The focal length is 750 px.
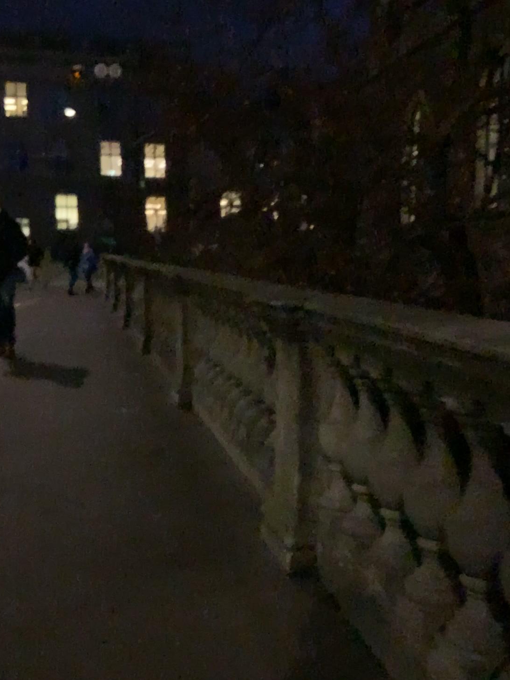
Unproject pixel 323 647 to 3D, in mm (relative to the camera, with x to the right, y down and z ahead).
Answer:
(216, 958, 2324)

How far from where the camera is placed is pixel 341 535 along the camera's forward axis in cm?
264

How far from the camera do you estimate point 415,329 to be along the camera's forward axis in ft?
5.88

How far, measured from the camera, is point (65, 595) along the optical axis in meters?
2.72

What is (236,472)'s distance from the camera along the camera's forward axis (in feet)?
13.2

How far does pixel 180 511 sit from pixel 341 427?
47.0 inches

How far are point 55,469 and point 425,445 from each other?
263 cm

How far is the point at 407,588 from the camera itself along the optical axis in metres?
2.19

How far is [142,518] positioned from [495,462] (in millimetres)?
2072

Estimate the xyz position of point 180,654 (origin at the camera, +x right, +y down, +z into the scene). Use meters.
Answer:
(-0.23, 0.98, 2.32)

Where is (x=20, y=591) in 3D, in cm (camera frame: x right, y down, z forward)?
(-87, 93, 276)

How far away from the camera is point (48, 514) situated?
138 inches

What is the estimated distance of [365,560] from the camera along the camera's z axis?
8.04 feet

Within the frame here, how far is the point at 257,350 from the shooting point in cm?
409

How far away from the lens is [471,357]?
5.10 feet
